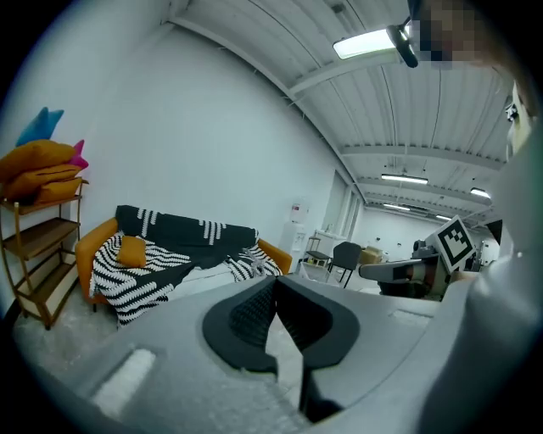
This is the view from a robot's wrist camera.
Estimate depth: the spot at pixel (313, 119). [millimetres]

approximately 1876 millimetres

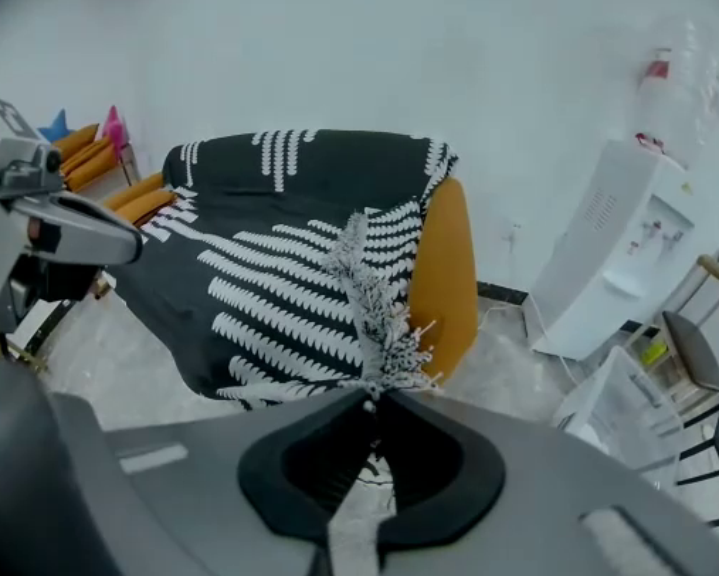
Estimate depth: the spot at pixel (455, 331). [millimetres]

approximately 240 millimetres

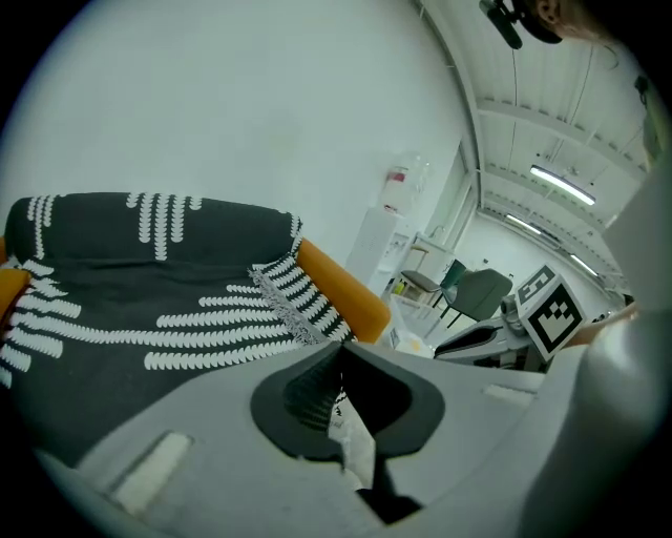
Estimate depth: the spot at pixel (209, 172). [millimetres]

approximately 478 millimetres

